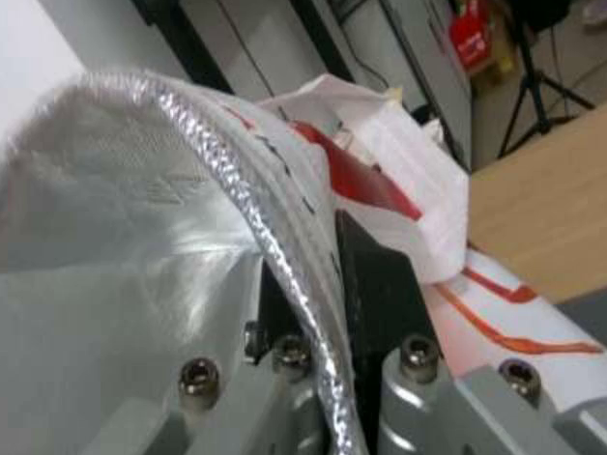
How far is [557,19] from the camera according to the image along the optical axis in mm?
2419

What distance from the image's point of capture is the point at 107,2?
33.63 inches

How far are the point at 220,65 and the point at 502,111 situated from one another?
5.075 feet

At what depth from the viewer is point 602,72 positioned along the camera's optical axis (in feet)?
6.218

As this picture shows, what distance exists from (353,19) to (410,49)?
9.12 inches

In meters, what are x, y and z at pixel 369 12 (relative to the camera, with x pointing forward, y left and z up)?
(1.635, -0.229, 0.561)

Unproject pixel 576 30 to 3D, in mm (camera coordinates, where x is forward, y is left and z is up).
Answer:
(2201, -1266, 686)

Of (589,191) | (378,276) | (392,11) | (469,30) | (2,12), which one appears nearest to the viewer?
(378,276)

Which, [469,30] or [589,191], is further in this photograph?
[469,30]

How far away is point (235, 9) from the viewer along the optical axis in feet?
3.533

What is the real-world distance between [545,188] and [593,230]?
9.1cm

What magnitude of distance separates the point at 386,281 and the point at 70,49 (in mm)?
813

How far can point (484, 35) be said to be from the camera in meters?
2.212

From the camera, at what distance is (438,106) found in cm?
179.8

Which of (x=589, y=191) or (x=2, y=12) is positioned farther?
(x=2, y=12)

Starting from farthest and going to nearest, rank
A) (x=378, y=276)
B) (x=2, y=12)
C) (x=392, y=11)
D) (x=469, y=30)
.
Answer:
(x=469, y=30), (x=392, y=11), (x=2, y=12), (x=378, y=276)

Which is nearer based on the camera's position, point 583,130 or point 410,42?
point 583,130

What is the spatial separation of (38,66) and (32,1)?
0.090m

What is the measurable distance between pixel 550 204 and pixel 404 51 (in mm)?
1247

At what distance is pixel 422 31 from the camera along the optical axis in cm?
192.9

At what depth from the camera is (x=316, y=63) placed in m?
1.346

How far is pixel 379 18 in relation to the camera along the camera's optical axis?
164.3cm

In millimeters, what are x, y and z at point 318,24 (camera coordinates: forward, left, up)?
(1308, -41, 423)
